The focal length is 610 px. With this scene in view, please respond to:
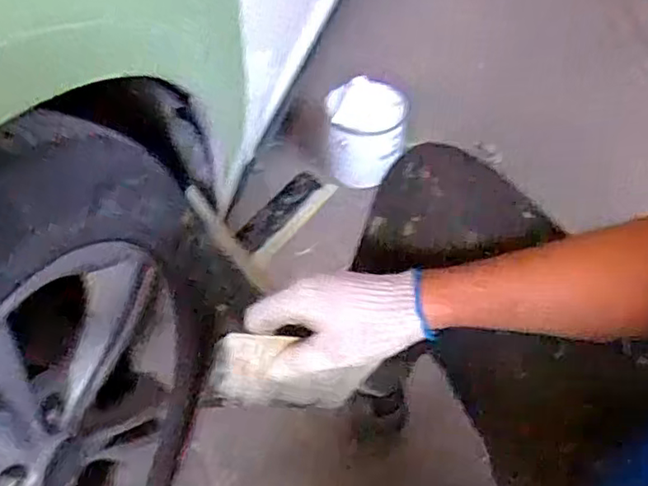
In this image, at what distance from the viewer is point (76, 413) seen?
1.883ft

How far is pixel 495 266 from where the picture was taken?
45.2 cm

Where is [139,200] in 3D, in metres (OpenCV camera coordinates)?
(-0.175, -0.040, 0.575)

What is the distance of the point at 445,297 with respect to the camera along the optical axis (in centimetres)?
43.5

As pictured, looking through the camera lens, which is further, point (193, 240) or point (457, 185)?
point (193, 240)

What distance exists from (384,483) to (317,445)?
10.7 cm

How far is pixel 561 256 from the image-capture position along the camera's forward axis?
1.461 ft

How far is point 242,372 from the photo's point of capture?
1.509 ft

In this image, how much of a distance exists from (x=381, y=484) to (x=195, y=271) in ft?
1.346

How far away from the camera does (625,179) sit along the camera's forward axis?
1.765m

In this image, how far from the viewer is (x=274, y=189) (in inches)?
45.75

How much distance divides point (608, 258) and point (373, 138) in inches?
29.02

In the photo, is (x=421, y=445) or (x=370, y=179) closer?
(x=421, y=445)

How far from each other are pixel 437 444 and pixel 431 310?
0.498 m

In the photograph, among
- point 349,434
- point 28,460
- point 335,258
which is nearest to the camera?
point 28,460

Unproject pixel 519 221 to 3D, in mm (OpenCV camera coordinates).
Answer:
(166, -18, 515)

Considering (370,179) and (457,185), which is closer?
(457,185)

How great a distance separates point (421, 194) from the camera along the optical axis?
1.717 ft

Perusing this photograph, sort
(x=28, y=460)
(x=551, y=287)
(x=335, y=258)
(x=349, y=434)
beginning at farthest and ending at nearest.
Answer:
(x=335, y=258) > (x=349, y=434) > (x=28, y=460) > (x=551, y=287)

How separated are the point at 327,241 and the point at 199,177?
446 millimetres

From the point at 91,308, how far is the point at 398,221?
300 millimetres

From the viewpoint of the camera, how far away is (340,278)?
0.462m

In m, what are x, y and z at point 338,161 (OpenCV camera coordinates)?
(0.028, -0.157, 1.164)
